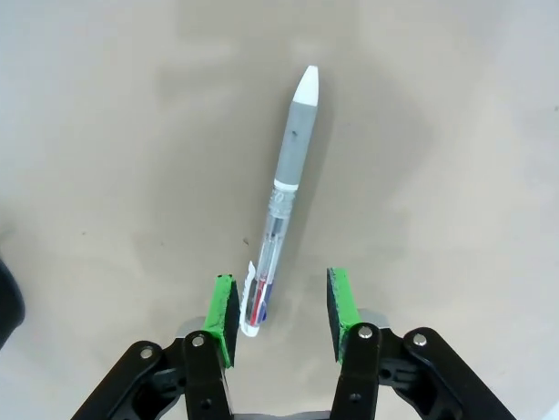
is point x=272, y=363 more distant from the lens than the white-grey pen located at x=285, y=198 Yes.
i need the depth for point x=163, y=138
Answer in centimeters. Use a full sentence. The estimated depth of point x=163, y=138 from the camera is 14.0 cm.
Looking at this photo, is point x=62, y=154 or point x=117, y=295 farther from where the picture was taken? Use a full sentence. Out of point x=62, y=154 and point x=117, y=295, the one further from the camera is point x=117, y=295.
